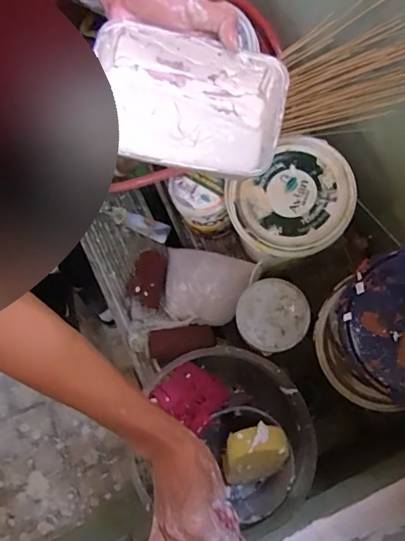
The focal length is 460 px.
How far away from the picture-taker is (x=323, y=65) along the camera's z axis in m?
0.55

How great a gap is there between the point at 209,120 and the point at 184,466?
0.34 meters

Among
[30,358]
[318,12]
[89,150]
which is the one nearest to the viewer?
[30,358]

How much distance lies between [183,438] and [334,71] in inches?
17.58

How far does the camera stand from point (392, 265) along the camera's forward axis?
0.46 meters

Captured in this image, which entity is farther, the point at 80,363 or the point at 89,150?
the point at 89,150

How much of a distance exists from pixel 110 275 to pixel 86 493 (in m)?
0.75

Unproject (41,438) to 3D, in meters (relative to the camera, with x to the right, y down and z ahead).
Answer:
(-0.462, 0.482, 1.307)

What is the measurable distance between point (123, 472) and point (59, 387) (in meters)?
0.97

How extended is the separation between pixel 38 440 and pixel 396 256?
3.895ft

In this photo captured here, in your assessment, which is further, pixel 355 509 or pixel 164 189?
pixel 164 189

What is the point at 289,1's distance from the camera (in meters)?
0.72

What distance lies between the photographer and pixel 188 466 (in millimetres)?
454

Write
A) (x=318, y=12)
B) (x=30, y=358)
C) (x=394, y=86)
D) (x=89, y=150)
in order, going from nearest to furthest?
(x=30, y=358), (x=394, y=86), (x=318, y=12), (x=89, y=150)

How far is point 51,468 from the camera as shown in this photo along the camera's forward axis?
4.217 ft

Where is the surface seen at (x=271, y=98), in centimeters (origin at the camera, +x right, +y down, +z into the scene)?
(6.5, -15.8, 43.0)

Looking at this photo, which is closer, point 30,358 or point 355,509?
point 30,358

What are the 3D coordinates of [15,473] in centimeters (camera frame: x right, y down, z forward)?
(-52.9, 57.3, 128.7)

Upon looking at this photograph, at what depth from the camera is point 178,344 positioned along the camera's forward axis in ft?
2.39

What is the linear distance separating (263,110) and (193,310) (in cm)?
39.8

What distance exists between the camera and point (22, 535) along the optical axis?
1.23m

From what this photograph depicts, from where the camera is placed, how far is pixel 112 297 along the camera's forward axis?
85.1cm

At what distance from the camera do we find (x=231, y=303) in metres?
0.77
